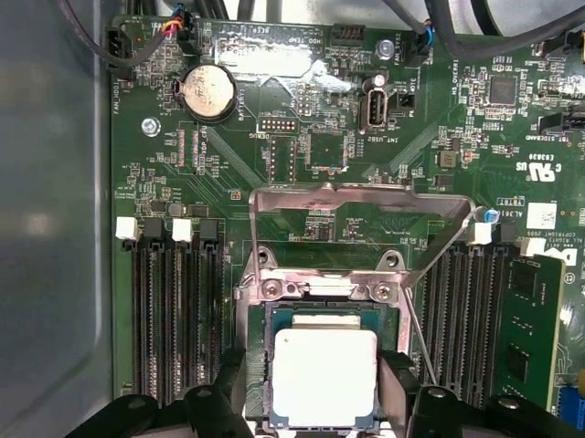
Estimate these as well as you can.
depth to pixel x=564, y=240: 161 millimeters
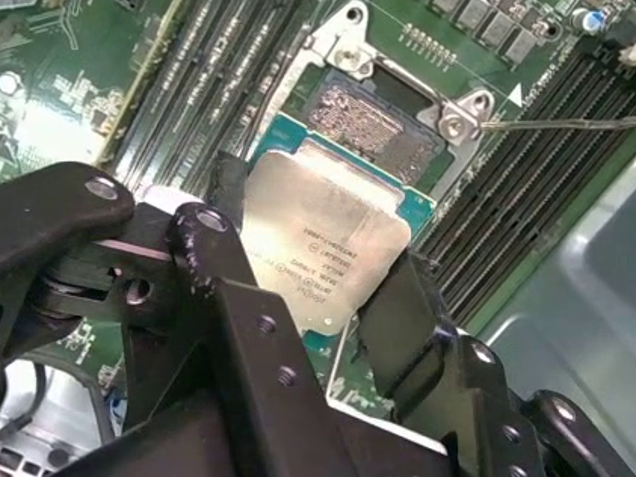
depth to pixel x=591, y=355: 208 millimeters
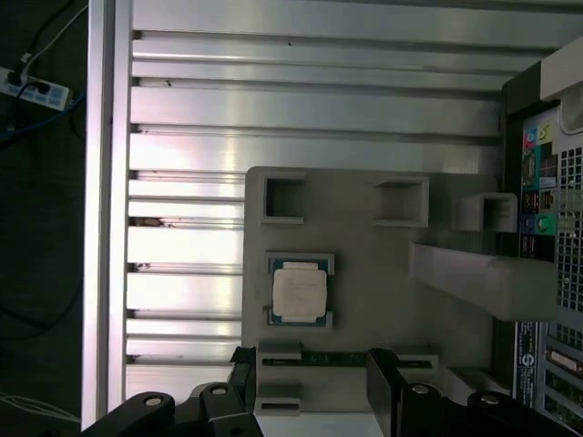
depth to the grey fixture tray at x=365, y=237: 305 millimeters
